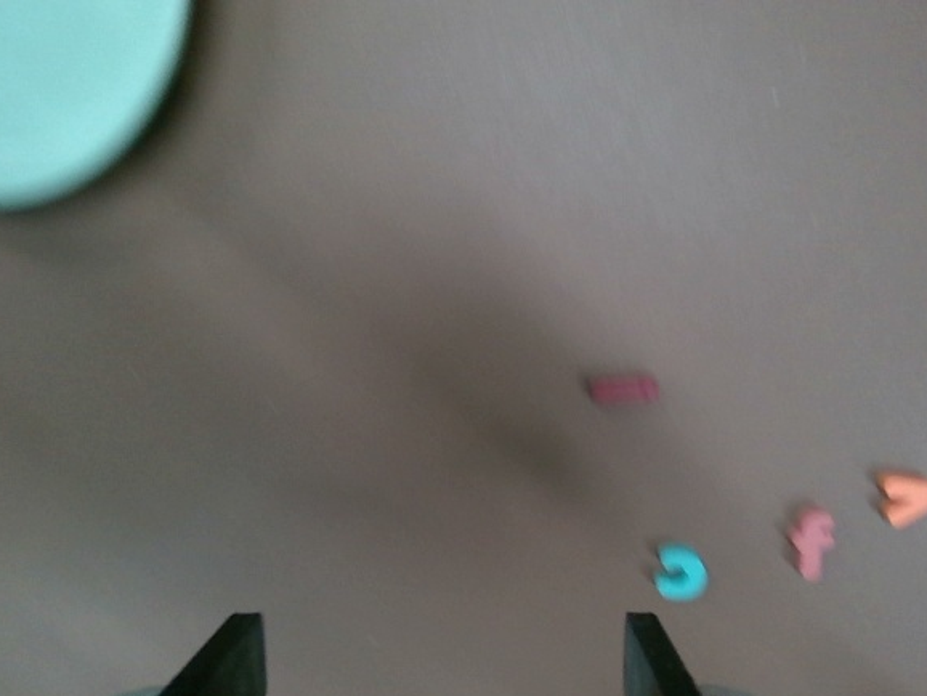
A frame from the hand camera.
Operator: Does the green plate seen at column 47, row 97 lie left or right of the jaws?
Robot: Left
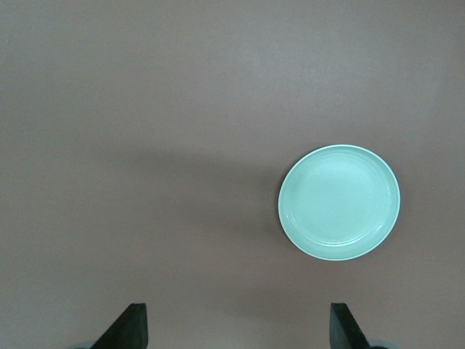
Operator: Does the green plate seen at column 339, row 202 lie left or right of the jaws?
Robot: Right
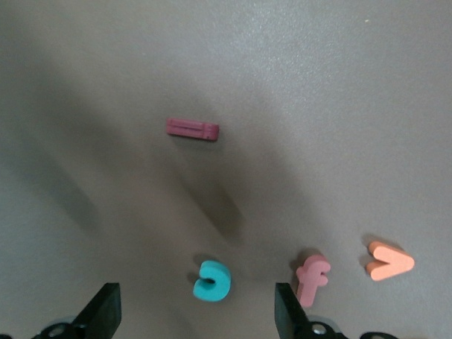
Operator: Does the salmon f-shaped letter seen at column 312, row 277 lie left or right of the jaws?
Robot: Right
